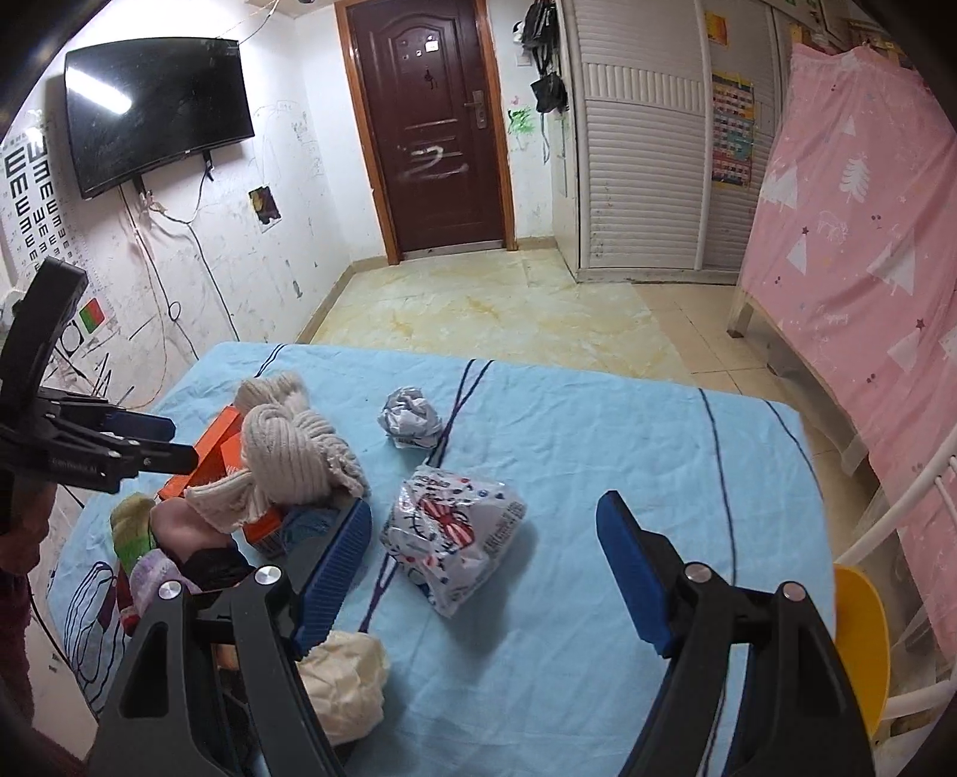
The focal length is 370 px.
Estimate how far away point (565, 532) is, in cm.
16.7
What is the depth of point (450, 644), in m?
0.134
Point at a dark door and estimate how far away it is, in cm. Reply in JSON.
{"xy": [427, 120], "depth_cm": 174.8}
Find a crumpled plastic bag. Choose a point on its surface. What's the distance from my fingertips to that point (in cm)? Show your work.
Where the fingertips would meet: pixel (484, 508), depth ≈ 12.9 cm
Crumpled plastic bag: pixel (451, 531), depth ≈ 14.2 cm
Forward = object depth − fingertip depth = 14.2 − 12.9 = 1.3 cm
Right of the fingertips ≈ -1.3 cm
Down from the fingertips ≈ 1.3 cm
Distance = √(forward² + right² + down²) = √(1.3² + (-1.3)² + 1.3²) = 2.3 cm
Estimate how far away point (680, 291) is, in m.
1.778
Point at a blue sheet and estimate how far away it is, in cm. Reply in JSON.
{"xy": [628, 431], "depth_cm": 20.5}
